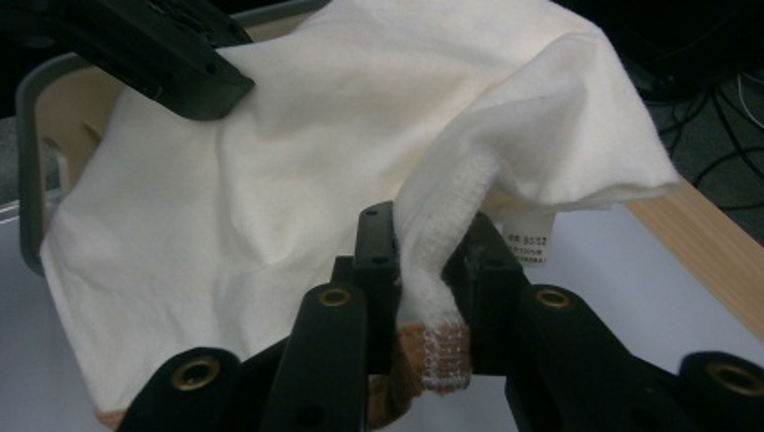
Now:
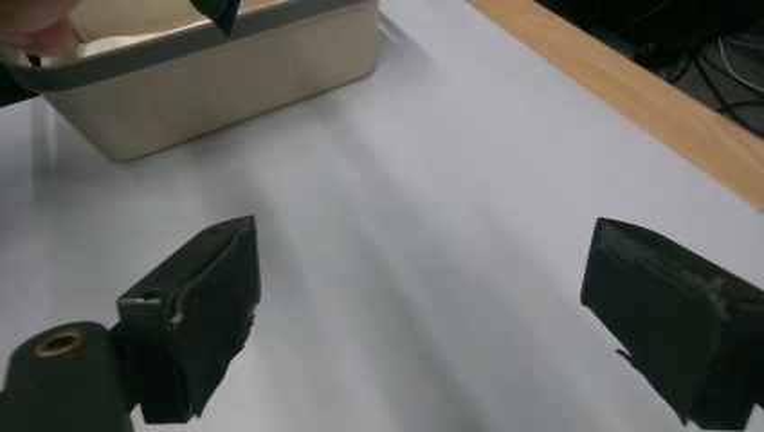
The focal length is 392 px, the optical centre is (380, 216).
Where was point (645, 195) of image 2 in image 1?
hidden
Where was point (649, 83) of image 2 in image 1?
[720, 227]
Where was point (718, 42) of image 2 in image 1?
[736, 78]
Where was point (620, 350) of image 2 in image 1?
out of view
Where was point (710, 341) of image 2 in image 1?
on the gripper
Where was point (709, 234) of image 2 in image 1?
out of view
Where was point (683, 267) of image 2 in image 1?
on the gripper
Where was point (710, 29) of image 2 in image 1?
[732, 66]
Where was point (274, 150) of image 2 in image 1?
hidden
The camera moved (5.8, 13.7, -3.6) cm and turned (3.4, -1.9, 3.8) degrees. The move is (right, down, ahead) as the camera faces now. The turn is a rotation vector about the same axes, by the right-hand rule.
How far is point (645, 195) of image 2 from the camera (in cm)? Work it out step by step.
Same point in image 1: hidden, so can't triangulate
Depth ~ 27.2 cm
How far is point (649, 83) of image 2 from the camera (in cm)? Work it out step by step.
Same point in image 1: (720, 227)
Lens distortion: small
With the camera's turn undone = (720, 227) rotated by (-3.4, 1.9, -3.8) degrees = (745, 227)
Disparity in y = 227 - 83 = 144 px
Pixels from centre = 227 - 216 = 11 px
Depth = (focal length * move down - pixels from centre * move ahead) / disparity = (392 * 13.7 - 11 * (-3.6)) / 144 = (5370.4 - (-39.6)) / 144 = 5410 / 144 = 37.6 cm
